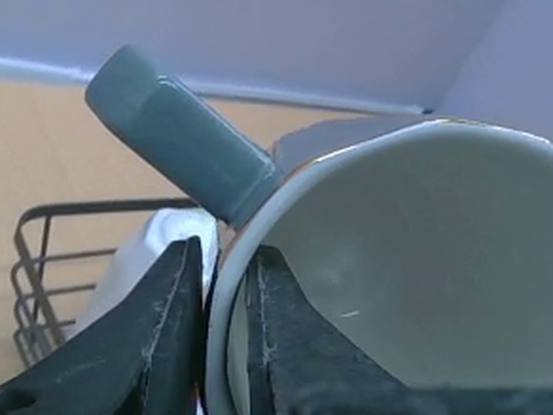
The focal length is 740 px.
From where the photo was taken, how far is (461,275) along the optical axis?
16.6 centimetres

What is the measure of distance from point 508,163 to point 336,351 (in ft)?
0.210

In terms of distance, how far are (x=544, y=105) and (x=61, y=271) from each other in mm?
677

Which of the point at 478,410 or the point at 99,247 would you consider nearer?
the point at 478,410

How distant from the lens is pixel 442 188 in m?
0.158

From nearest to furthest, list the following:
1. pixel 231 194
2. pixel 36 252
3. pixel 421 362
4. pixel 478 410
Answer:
pixel 478 410 → pixel 231 194 → pixel 421 362 → pixel 36 252

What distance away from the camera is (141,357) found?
88 mm

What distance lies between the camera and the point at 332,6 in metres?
0.848

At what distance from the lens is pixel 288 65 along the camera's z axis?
89.0 cm

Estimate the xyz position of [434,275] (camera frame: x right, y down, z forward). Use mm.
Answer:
(36, 15, 169)

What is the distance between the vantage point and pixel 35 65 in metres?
0.714

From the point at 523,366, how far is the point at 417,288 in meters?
0.028

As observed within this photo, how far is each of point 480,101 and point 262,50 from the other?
1.158 ft

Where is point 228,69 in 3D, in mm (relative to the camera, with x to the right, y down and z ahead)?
(-56, -159, 845)

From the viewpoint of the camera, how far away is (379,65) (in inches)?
37.97

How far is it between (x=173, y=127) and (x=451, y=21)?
2.972ft

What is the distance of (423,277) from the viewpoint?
17.0 centimetres

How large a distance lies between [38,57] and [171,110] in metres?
0.640

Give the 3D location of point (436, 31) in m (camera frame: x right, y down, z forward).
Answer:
(0.209, -0.231, 0.968)

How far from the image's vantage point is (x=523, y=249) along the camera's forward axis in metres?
0.154

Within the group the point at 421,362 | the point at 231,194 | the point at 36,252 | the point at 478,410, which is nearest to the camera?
the point at 478,410

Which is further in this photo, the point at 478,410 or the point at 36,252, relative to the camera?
the point at 36,252
